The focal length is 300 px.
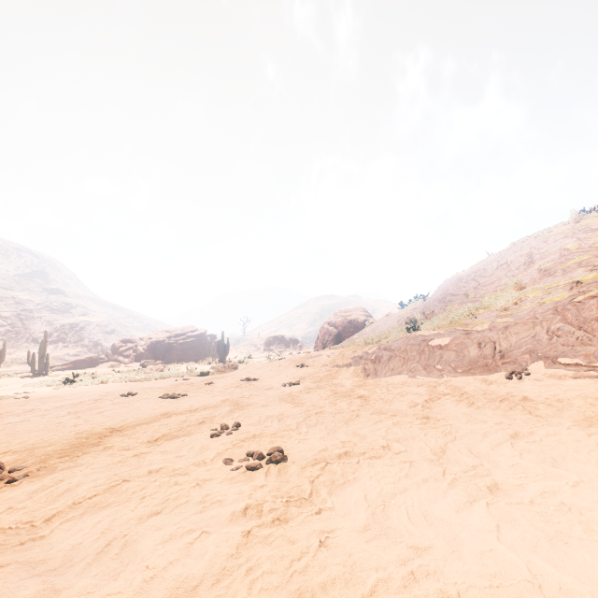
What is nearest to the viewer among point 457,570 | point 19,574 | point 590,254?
point 457,570

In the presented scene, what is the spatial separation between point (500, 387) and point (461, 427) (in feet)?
6.53

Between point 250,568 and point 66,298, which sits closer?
point 250,568

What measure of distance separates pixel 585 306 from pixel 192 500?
7.58 metres

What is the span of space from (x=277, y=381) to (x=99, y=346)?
66609 mm

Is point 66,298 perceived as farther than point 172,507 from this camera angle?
Yes

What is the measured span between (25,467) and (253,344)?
4805cm

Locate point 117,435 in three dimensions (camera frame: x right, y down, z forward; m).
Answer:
(-2.80, 2.11, 4.61)

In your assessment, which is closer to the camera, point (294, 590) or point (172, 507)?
point (294, 590)

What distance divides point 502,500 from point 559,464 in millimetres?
954

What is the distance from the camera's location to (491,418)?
407 centimetres

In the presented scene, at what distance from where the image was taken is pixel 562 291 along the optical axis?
718 cm

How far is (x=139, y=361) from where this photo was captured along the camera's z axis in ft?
116

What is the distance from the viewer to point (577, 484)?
2.29 metres

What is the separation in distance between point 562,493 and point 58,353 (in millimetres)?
69425

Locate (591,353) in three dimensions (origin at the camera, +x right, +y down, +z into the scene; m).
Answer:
(5.07, 0.95, 5.17)

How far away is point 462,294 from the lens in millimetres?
11750

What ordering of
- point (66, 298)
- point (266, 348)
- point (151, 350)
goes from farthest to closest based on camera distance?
point (66, 298) → point (266, 348) → point (151, 350)

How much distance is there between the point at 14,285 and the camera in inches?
2852

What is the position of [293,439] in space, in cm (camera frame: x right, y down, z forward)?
(-7, 182, 386)

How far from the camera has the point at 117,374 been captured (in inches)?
807

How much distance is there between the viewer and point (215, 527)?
207cm

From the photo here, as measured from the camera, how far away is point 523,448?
305 cm
